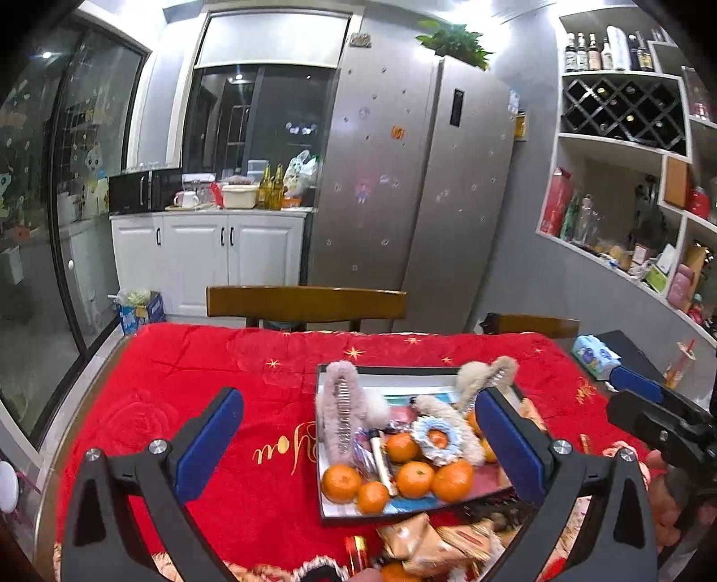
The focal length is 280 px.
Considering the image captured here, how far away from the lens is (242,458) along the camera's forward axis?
0.816 ft

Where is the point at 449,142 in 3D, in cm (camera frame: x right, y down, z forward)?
(39.8, -73.3, 100.7)

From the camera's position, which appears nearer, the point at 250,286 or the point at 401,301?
the point at 250,286

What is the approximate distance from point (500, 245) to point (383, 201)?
0.679m

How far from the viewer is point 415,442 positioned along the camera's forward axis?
0.265 metres

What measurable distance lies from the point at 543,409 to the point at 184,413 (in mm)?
550

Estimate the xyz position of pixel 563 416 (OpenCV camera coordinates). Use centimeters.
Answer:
(36.5, 19.3, 36.2)

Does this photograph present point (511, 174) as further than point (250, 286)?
Yes

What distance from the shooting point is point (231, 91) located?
4.339 feet

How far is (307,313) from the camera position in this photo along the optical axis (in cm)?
67.3

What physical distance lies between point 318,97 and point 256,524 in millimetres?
2091

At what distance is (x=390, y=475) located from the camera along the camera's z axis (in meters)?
0.242

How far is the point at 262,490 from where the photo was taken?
22.2 cm

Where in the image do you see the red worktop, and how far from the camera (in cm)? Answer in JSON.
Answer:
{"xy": [189, 384], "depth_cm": 32.2}

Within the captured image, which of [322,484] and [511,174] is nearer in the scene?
[322,484]

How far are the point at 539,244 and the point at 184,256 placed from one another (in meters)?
1.898

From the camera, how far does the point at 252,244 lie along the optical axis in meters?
1.463

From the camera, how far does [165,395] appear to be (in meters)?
0.291
